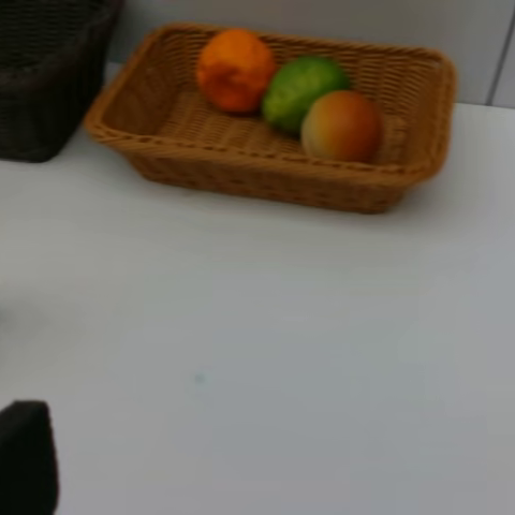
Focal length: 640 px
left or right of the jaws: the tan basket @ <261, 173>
Pretty sure it's left.

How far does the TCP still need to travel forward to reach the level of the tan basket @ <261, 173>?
41.4 centimeters from the fingertips.

